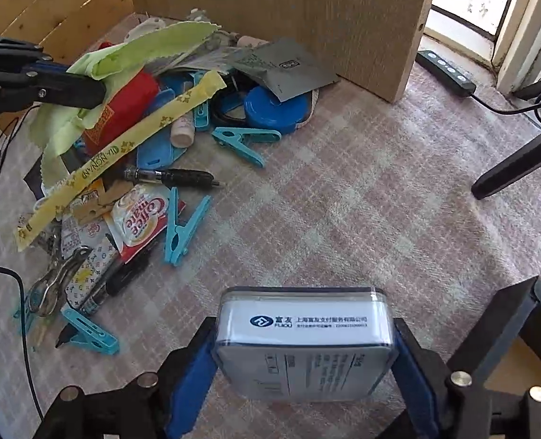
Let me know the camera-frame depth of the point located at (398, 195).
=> about 20.8 cm
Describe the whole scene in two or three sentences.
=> A gripper at the bottom of the view holds a whitish, clear-topped plastic item with blue Chinese lettering above a pale, textured surface. To the upper left is a jumbled pile that includes turquoise clothespins, pens, scissors, packets and a round blue object. A wooden panel stands behind the pile, and black equipment and cables show around the edges.
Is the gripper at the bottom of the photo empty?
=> No, it is holding a whitish plastic item with blue lettering.
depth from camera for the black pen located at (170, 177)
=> about 23.0 cm
